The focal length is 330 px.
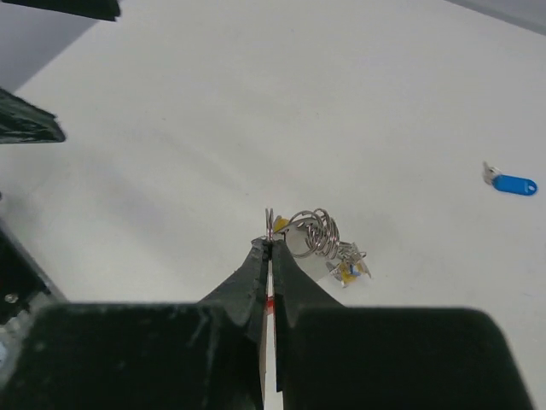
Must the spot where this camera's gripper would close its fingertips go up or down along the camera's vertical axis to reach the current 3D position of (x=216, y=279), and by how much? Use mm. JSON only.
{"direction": "down", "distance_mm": 71}

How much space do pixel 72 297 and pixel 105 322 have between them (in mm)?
476

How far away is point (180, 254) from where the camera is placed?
428 millimetres

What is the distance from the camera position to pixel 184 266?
421 mm

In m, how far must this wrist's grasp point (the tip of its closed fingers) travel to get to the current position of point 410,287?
0.282

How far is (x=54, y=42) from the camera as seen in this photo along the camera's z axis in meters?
0.653

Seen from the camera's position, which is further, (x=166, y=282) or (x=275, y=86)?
(x=275, y=86)

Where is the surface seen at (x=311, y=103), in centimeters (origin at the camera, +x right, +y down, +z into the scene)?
(5.5, -15.2, 48.9)

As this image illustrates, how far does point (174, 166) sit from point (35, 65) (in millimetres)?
430

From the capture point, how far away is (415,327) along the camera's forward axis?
0.033 meters

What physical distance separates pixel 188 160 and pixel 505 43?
1.617 feet

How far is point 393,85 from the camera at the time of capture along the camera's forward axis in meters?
0.480

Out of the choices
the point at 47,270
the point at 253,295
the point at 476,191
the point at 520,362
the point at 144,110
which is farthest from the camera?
the point at 144,110

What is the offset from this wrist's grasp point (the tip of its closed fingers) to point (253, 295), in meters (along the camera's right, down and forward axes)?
(-0.004, 0.005, -0.064)

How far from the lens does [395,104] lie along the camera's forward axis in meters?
0.468

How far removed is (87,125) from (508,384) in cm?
62.1

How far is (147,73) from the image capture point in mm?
563

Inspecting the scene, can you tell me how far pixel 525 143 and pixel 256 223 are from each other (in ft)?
1.170

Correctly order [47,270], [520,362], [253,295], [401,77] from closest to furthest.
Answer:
1. [253,295]
2. [520,362]
3. [47,270]
4. [401,77]

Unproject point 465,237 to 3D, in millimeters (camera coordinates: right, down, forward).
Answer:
(223, 36, 384)

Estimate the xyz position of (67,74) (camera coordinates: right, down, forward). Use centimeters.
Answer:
(-37.2, -23.9, 59.2)

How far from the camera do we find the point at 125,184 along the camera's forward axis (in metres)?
0.482

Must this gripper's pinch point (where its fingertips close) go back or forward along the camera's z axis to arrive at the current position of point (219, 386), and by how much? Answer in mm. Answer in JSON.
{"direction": "back", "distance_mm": 115}

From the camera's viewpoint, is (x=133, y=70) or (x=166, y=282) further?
(x=133, y=70)

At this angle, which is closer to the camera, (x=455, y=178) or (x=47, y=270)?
(x=455, y=178)

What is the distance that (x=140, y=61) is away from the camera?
577 mm

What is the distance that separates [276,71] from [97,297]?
415 mm
